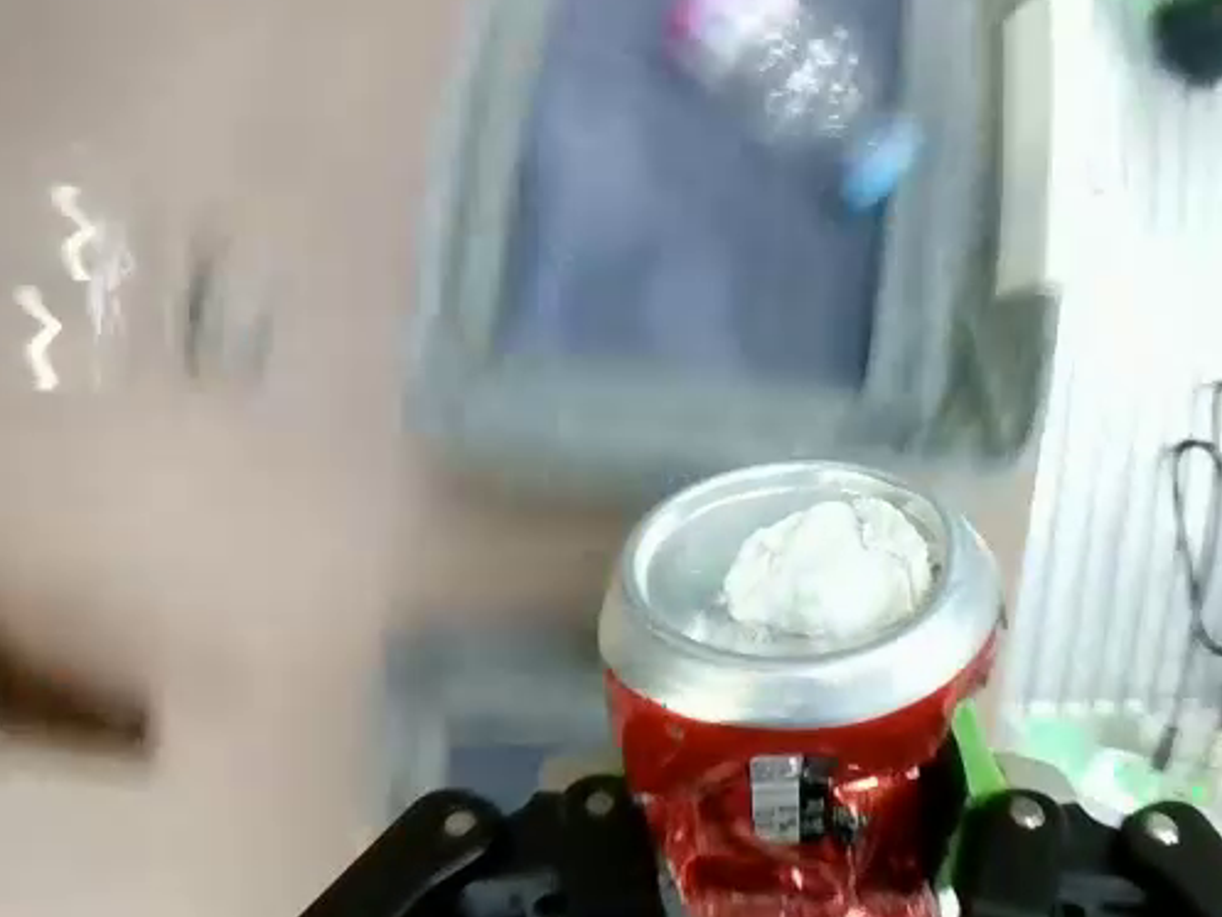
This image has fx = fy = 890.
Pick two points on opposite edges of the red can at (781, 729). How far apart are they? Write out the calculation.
True span ≈ 4.7 cm
Endpoints: (608, 699), (942, 757)
Apparent span = √((942 - 608)² + (757 - 699)²) = 339 px
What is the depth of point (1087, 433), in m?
0.580
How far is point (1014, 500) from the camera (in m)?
0.408
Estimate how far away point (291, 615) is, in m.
0.330
